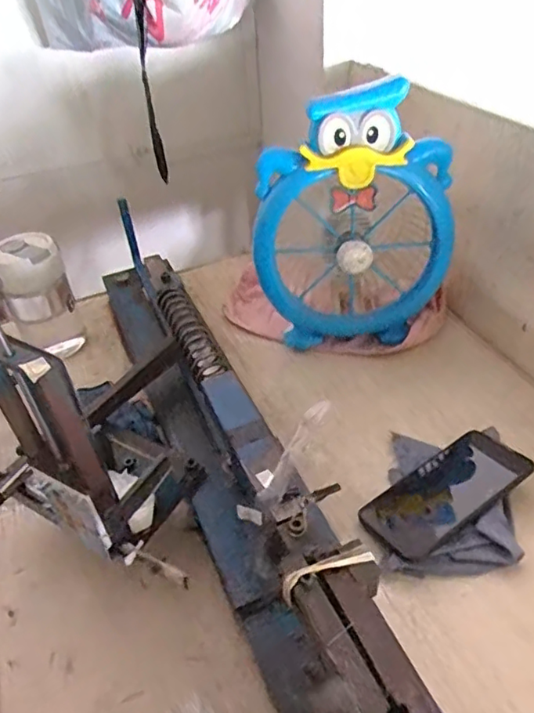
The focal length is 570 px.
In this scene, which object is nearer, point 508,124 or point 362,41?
point 508,124

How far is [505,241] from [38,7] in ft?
2.332

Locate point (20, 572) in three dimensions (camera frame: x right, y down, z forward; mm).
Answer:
(-232, 203, 538)

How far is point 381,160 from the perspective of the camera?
59.5 cm

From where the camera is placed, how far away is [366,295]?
2.635ft

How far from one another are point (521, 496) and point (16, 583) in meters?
0.483

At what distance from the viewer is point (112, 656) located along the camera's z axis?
1.552 feet

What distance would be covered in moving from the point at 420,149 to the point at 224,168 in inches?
26.77

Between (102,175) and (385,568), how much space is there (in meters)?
0.947

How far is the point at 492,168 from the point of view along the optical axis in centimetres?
64.6

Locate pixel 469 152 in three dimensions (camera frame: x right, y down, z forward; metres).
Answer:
(0.236, -0.238, 0.667)

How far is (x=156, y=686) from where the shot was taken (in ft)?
1.465

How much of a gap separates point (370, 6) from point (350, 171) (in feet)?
1.511

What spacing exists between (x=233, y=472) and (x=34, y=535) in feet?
0.707

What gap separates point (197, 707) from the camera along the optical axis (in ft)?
1.370

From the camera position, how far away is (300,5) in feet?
3.234

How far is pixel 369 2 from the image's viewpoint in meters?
0.885

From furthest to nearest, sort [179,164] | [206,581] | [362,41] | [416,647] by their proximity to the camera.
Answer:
[179,164]
[362,41]
[206,581]
[416,647]

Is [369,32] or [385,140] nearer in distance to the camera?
[385,140]

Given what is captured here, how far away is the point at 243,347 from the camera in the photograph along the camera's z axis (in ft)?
2.515

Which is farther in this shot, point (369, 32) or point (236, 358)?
point (369, 32)

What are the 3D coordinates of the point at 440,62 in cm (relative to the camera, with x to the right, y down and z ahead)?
(34.0, -57.7, 112.1)

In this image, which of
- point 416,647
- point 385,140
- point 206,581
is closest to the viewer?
point 416,647
